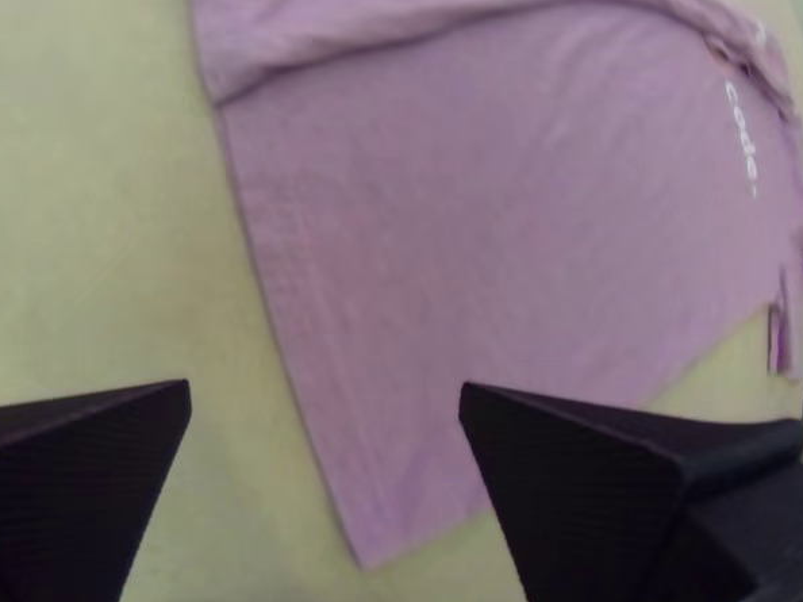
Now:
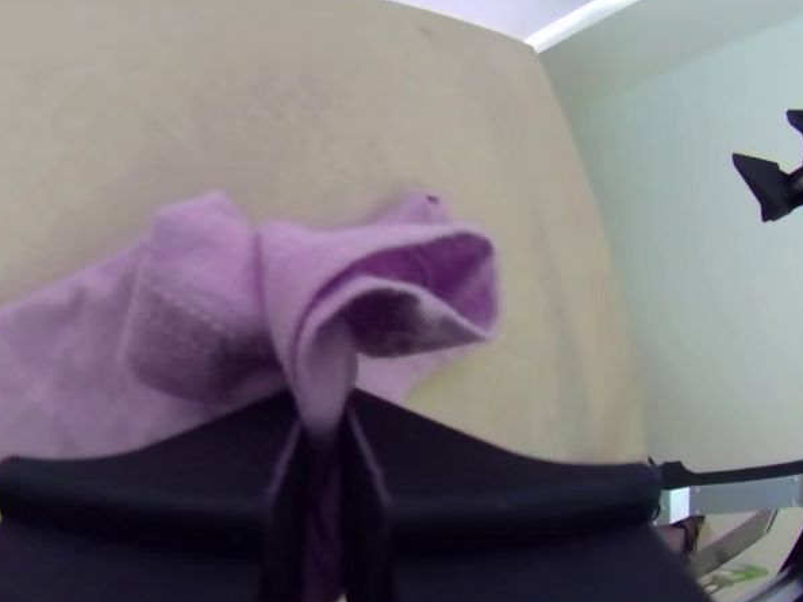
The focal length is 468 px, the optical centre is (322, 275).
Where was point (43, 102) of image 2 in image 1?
out of view
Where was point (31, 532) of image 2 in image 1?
on the gripper
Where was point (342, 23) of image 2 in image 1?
out of view
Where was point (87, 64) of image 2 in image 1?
out of view
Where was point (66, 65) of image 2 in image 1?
out of view
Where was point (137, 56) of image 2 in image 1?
out of view
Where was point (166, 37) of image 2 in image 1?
out of view
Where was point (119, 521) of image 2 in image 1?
on the gripper
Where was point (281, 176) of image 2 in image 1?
out of view
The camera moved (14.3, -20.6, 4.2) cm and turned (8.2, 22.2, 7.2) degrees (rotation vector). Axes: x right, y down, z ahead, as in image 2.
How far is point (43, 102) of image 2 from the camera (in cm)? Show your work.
In image 1: out of view, so can't triangulate
Depth ≈ 25.1 cm
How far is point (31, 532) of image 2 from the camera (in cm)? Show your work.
In image 1: it moves with the camera, so can't triangulate
Depth ≈ 3.9 cm
